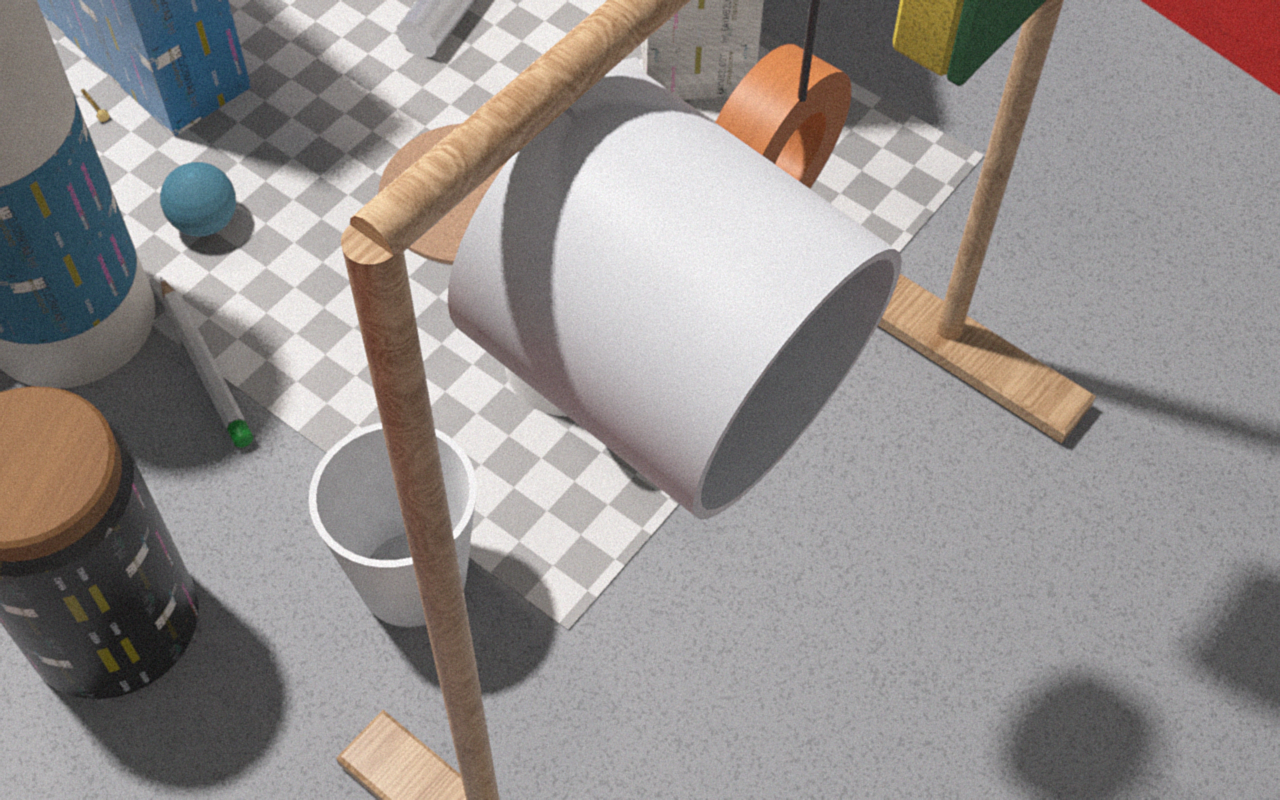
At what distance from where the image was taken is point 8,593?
66.8 centimetres

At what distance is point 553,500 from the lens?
2.701ft

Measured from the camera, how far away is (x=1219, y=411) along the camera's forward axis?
0.858 meters

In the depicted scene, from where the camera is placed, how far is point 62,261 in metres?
0.781

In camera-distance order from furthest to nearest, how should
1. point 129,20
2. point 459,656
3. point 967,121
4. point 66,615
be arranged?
1. point 967,121
2. point 129,20
3. point 66,615
4. point 459,656

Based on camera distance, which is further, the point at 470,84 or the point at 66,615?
the point at 470,84

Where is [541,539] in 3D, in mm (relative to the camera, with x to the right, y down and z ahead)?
(-48, 68, 812)

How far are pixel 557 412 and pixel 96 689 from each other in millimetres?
256

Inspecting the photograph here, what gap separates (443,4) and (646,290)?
0.636m

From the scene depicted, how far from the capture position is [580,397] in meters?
0.399

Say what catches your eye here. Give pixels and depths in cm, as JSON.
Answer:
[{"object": "pencil", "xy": [206, 366], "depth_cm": 85.2}, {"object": "mug", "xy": [669, 289], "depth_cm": 37.8}]

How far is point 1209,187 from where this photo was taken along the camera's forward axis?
0.937 metres

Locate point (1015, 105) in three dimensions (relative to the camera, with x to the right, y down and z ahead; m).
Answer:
(0.161, -0.126, 0.714)

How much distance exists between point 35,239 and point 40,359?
0.302ft

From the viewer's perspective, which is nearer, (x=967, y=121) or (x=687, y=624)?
(x=687, y=624)

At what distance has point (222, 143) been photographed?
944 mm

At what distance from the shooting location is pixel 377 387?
0.403 m

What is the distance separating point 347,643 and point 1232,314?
19.39 inches
